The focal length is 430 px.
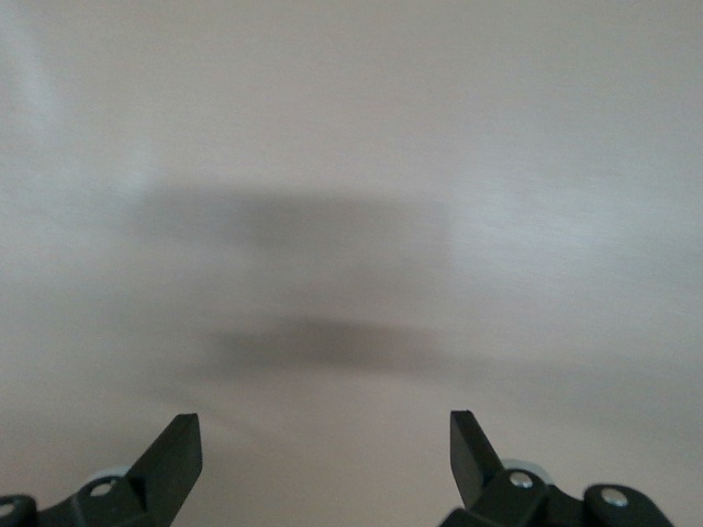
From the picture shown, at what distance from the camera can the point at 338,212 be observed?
0.270 m

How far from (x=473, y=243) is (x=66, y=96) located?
0.288 metres

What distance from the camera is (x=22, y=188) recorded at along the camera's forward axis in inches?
11.63

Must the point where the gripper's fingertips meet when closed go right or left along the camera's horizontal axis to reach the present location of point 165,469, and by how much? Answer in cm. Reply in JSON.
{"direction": "left", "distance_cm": 4.3}

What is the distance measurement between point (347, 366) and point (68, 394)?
20.6 centimetres

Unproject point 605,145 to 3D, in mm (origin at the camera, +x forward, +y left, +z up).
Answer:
(247, -147, 70)

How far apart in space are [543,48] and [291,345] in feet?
0.779

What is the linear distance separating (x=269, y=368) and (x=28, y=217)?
0.662ft

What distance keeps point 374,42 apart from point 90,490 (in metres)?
0.257

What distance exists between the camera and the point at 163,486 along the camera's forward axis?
0.119m

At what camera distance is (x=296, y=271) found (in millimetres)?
277

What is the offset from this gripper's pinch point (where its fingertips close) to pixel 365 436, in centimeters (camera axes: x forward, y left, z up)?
(11.7, -1.8, -5.4)

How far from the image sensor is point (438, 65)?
0.833ft

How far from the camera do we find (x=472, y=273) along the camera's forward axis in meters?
0.263

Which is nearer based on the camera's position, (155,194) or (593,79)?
(593,79)

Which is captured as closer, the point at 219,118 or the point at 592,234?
the point at 592,234

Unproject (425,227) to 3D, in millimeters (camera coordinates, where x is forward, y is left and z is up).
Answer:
(264, -44, 23)

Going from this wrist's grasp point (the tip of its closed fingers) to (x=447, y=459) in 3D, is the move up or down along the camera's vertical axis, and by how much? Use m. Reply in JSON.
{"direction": "down", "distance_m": 0.067}

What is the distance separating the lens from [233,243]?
0.918ft

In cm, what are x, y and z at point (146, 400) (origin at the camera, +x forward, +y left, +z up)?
(29.8, 14.7, -9.5)

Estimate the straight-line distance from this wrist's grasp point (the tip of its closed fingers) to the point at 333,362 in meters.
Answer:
0.115

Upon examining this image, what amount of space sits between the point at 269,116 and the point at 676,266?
0.262m

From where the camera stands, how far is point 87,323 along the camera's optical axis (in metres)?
0.298

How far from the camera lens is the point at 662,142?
24.3cm
